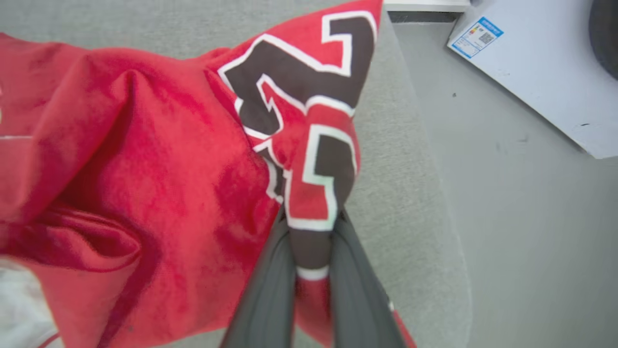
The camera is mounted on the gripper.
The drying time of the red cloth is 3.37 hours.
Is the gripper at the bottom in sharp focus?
No, the gripper at the bottom looks blurry.
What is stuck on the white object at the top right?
It is a blue and white label.
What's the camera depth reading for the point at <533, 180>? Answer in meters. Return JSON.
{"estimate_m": 0.621}
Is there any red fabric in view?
Yes, there is red fabric in view.
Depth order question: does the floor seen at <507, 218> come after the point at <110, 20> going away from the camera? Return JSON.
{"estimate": true}
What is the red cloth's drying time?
The red cloth's drying time is 3.37 hours.
